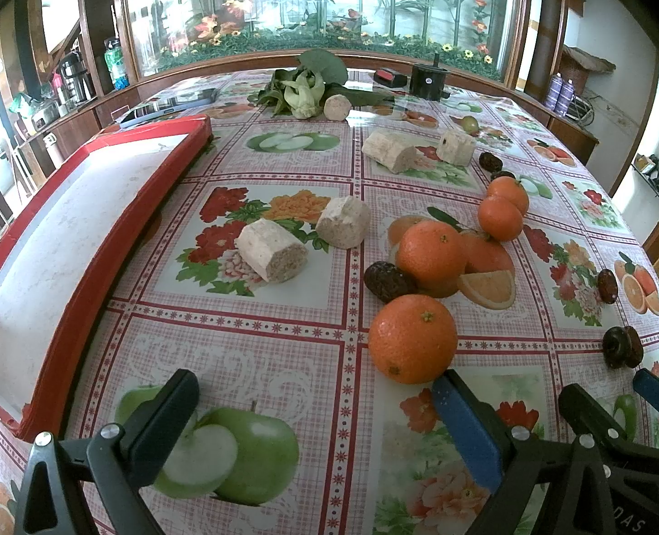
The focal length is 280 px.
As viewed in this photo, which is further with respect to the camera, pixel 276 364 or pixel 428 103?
pixel 428 103

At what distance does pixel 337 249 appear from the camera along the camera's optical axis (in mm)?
157

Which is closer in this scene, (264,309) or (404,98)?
(264,309)

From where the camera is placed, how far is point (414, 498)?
0.253 feet

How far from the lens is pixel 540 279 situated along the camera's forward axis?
0.152m

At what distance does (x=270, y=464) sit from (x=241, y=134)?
0.285 meters

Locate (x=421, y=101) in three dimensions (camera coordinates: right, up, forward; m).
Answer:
(0.151, 0.272, 0.380)

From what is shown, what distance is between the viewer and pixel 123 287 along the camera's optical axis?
134 millimetres

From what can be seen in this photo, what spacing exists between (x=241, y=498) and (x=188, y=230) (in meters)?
0.155

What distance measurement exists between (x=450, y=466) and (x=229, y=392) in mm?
99

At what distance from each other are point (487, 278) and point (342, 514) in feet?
0.479

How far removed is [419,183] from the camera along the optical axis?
0.206m

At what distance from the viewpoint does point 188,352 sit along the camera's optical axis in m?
0.113

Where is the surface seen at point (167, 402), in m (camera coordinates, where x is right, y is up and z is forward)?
(-0.056, -0.046, 0.076)

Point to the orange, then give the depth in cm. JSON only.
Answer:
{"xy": [413, 338], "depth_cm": 9.4}

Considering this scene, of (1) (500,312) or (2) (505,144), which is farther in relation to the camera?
(2) (505,144)

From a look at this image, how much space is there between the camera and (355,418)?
10.0 centimetres

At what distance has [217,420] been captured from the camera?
9.5 cm

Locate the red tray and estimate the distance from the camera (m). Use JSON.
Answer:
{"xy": [106, 260], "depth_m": 0.118}
